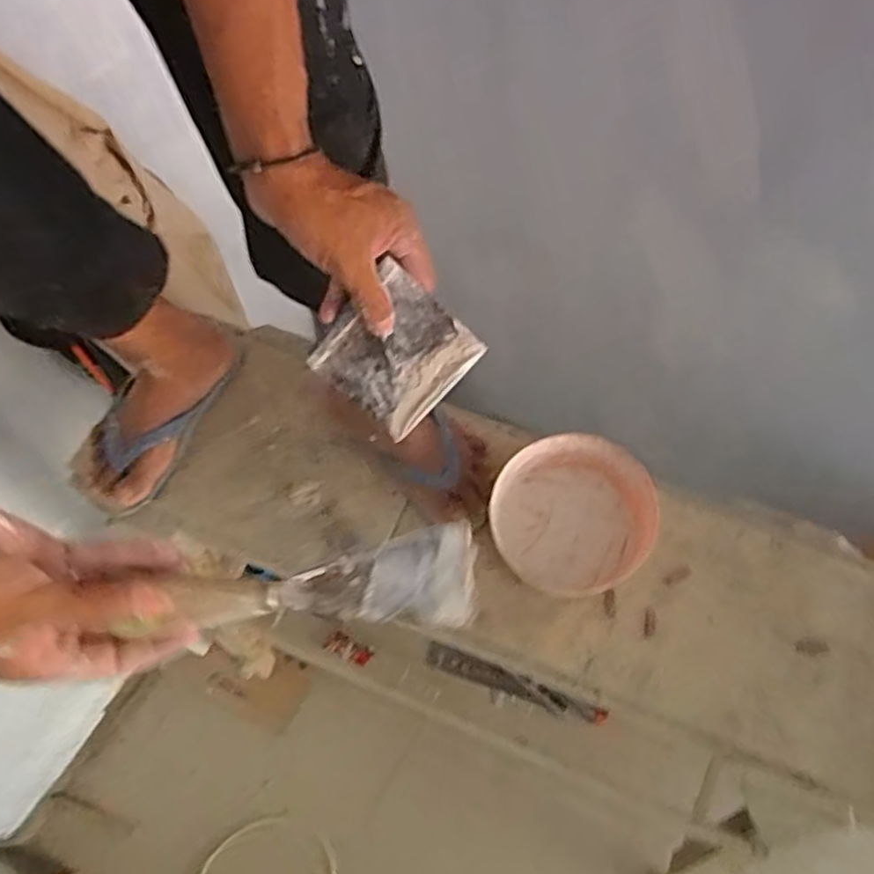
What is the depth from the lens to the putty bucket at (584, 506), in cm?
73.5
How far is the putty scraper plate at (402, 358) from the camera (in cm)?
46.7
